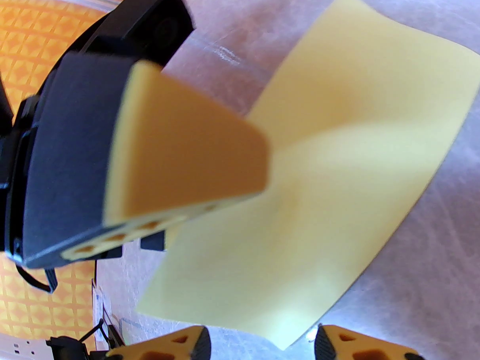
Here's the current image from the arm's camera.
> Please say distance from gripper finger tip until the yellow paper located at (361,114). I need it in centimeters.
11.5
